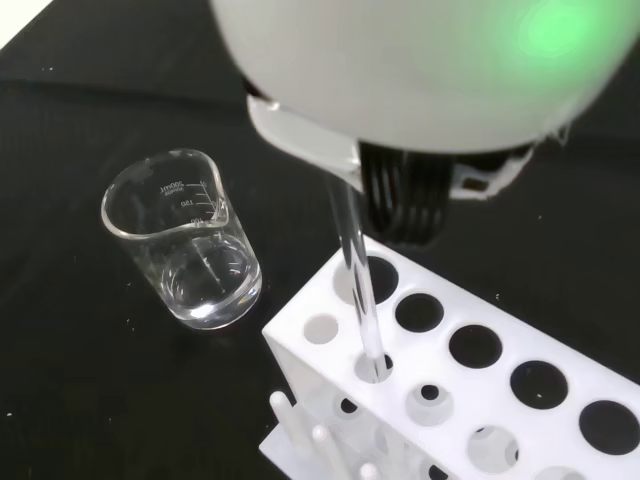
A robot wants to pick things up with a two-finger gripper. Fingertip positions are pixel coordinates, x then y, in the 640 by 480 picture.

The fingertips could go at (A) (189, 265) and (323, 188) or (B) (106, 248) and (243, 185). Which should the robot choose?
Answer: B

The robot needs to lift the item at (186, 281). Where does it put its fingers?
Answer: [[107, 261], [245, 186]]

